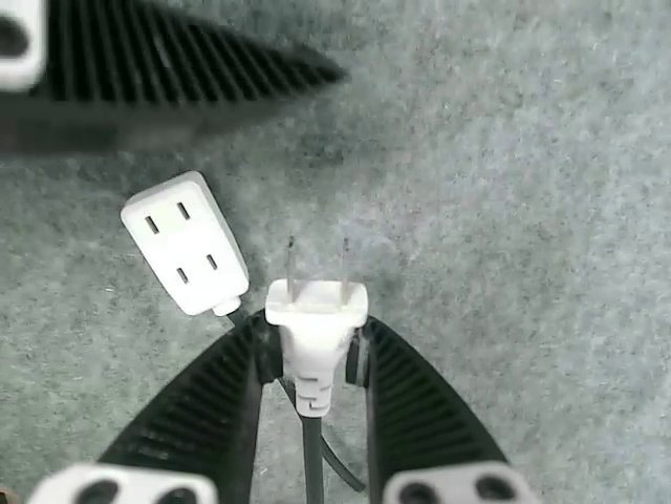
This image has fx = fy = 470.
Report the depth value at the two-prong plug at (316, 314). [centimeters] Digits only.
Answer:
11.7
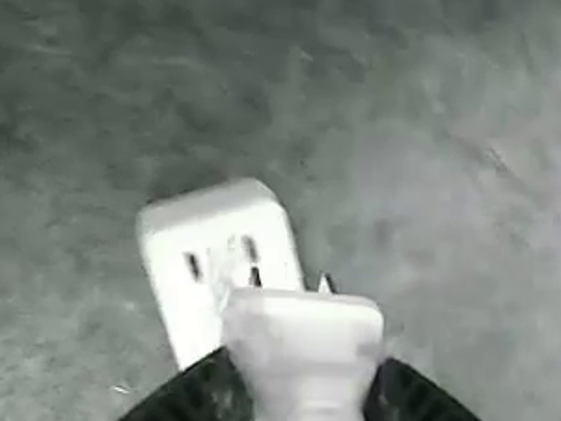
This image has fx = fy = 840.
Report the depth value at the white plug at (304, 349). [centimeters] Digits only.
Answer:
12.3
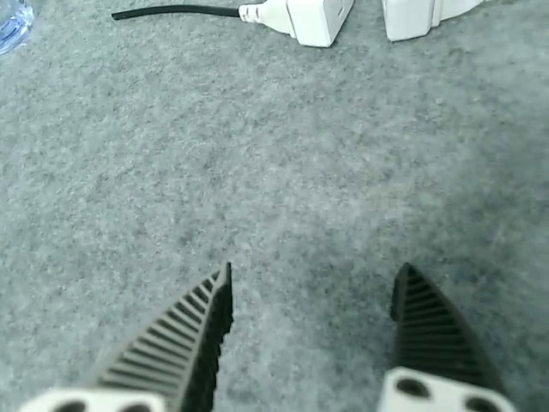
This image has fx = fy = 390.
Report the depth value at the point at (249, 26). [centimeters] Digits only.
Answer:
19.1
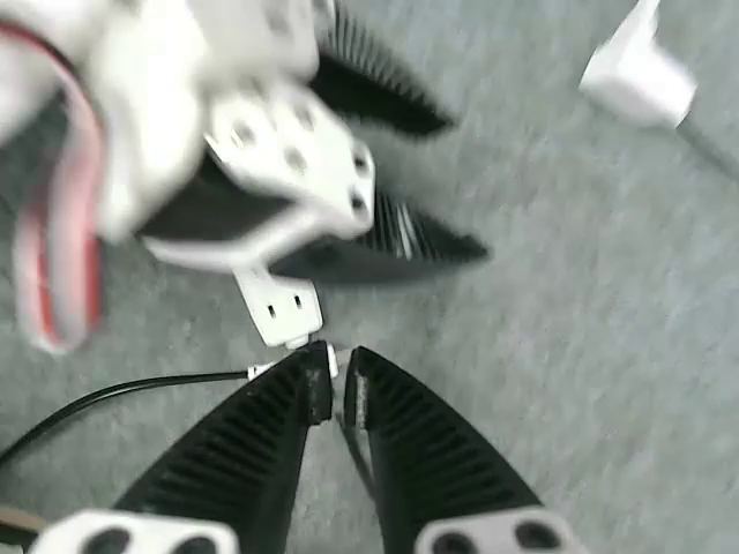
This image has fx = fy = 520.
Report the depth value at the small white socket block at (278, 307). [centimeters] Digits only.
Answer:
23.9
